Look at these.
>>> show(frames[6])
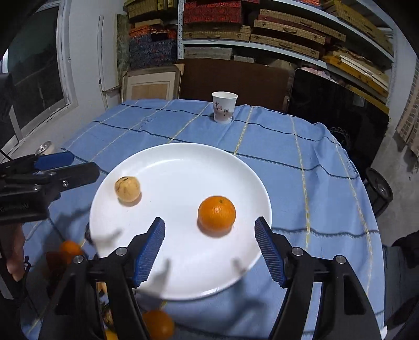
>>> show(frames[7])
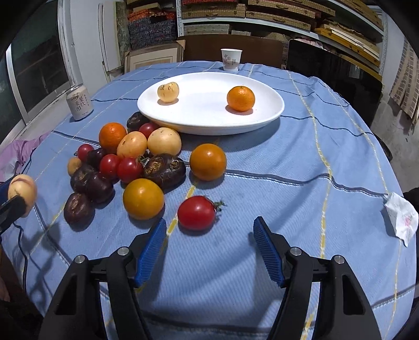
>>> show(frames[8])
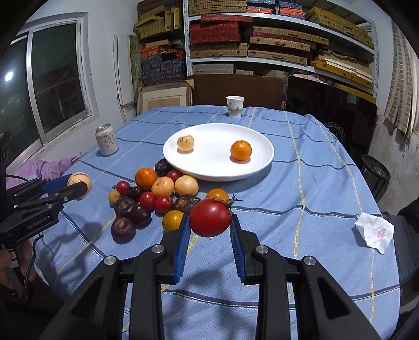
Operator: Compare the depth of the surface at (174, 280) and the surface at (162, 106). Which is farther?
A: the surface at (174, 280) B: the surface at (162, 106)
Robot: B: the surface at (162, 106)
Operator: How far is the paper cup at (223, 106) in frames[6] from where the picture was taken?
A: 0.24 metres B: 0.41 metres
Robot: B: 0.41 metres
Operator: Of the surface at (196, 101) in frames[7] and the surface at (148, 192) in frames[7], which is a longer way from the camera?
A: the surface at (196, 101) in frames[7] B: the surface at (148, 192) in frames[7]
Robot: A: the surface at (196, 101) in frames[7]
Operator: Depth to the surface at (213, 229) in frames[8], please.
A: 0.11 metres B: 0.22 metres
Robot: A: 0.11 metres
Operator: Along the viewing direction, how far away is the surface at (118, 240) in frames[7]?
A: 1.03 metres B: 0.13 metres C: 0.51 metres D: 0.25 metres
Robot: B: 0.13 metres
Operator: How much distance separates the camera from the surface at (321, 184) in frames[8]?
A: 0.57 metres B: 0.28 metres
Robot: B: 0.28 metres
